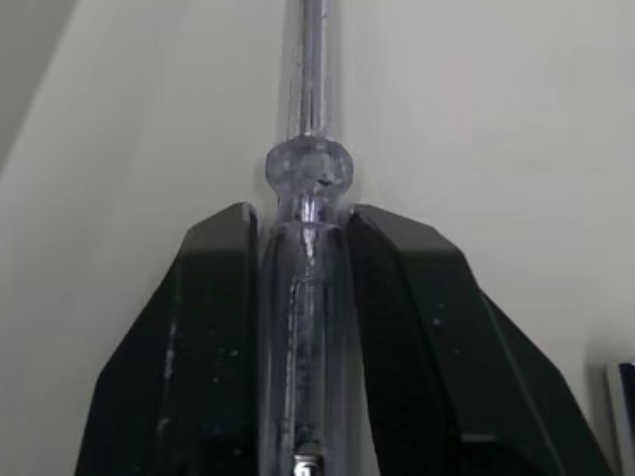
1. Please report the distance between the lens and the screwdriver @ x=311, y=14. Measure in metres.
0.11 metres
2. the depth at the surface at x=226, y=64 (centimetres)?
11 centimetres
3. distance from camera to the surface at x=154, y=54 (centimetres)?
11 centimetres
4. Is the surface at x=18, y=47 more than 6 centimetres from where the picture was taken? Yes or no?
yes
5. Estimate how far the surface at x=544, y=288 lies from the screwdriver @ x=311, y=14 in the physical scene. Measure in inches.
2 inches
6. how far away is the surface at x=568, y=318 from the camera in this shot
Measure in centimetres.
11 centimetres
